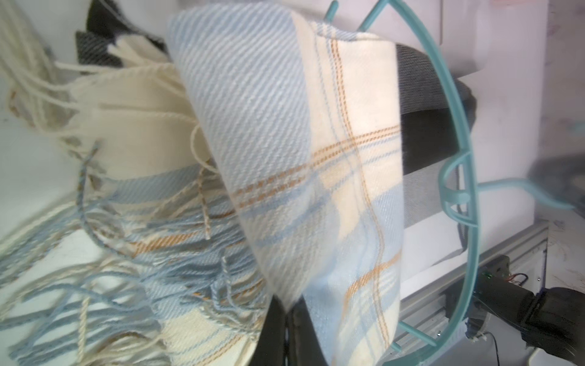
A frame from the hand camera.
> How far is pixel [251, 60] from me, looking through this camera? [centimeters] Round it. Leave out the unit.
8
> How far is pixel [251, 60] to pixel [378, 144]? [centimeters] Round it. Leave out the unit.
13
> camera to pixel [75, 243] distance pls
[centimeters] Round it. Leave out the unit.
15
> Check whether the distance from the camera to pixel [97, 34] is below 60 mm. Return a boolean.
false
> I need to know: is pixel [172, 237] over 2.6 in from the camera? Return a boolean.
true
